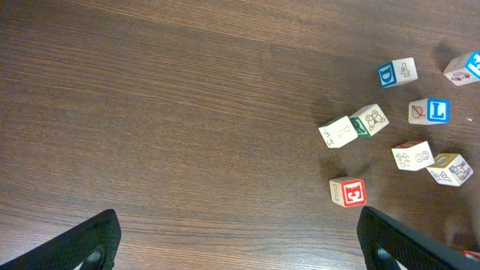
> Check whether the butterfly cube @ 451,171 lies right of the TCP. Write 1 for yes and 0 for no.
1
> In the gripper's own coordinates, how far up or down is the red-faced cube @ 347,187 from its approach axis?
down: 0.114 m
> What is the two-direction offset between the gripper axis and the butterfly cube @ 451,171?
right: 0.271 m / down: 0.106 m
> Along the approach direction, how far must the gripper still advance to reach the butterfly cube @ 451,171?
roughly 0.188 m
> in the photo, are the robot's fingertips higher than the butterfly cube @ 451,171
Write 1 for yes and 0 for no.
0
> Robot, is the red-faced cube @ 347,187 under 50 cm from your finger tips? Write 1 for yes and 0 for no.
1
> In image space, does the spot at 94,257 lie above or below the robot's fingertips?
below
